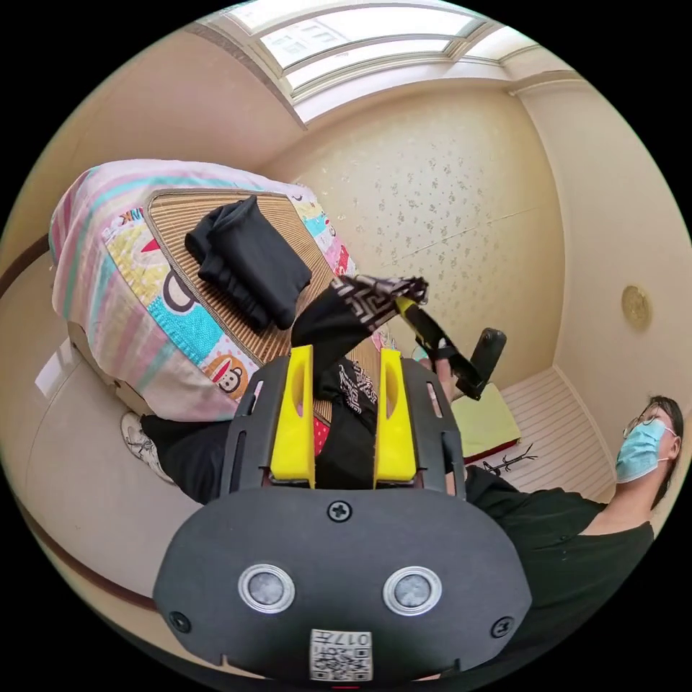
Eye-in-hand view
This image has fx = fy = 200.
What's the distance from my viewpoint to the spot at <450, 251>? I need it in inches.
about 85.7 inches
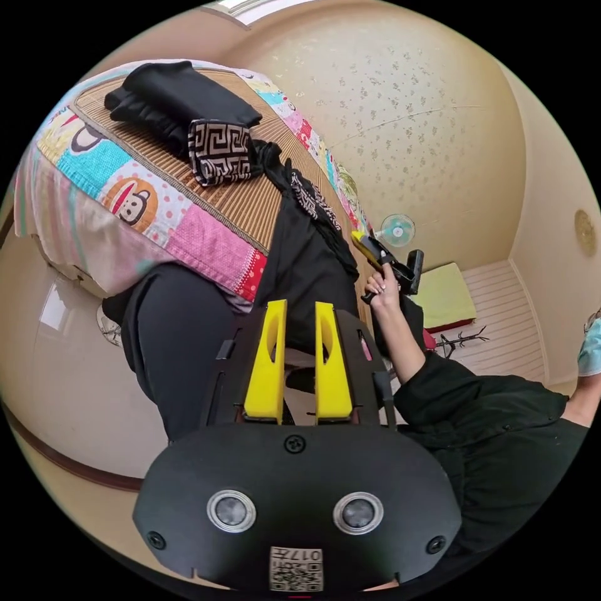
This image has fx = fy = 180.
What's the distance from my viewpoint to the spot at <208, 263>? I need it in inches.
about 10.9 inches
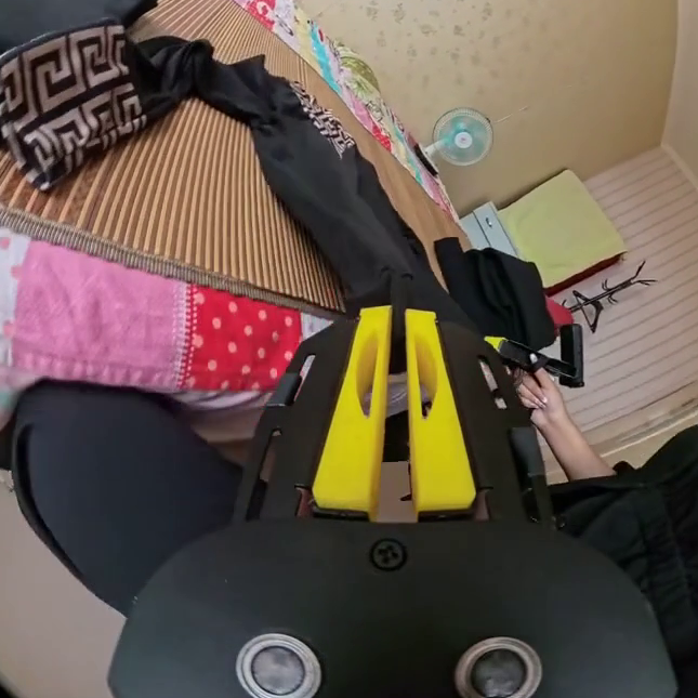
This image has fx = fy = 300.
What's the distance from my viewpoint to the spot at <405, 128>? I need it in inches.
about 84.0 inches
